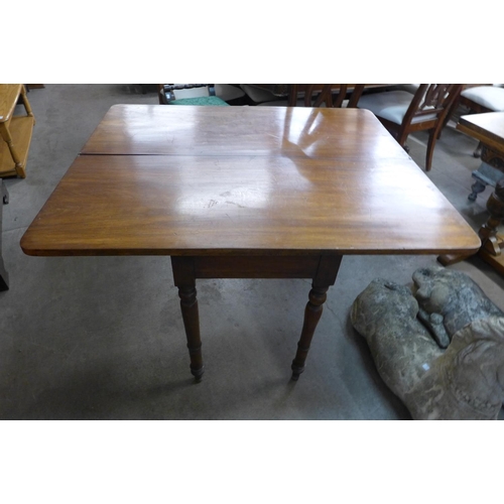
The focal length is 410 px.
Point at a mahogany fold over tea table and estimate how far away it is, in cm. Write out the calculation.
Position in the image: (243, 198)
Edge pixels: (49, 198), (469, 226)
Apparent span = √((469 − 49)² + (226 − 198)²) = 421 px
Physical span ≈ 95.7 cm
Distance = focal length × physical span ÷ apparent span = 410 × 95.7 ÷ 421 = 93.2 cm
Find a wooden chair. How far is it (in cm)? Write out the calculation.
Position in the image: (410, 111)
Edge pixels: (348, 105), (447, 114)
Apparent span = √((447 − 348)² + (114 − 105)²) = 99 px
Physical span ≈ 49.7 cm
Distance = focal length × physical span ÷ apparent span = 410 × 49.7 ÷ 99 = 205.8 cm
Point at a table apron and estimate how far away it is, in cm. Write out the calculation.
Position in the image: (256, 267)
Edge pixels: (173, 267), (339, 267)
Apparent span = 339 − 173 = 166 px
Physical span ≈ 37.1 cm
Distance = focal length × physical span ÷ apparent span = 410 × 37.1 ÷ 166 = 91.6 cm
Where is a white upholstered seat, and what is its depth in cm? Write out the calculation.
Position in the image: (391, 106)
Edge pixels: (359, 99), (434, 116)
Apparent span = √((434 − 359)² + (116 − 99)²) = 77 px
Physical span ≈ 40.4 cm
Distance = focal length × physical span ÷ apparent span = 410 × 40.4 ÷ 77 = 215.1 cm
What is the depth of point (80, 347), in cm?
133.3
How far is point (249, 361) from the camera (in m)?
1.317
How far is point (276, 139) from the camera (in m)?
1.160
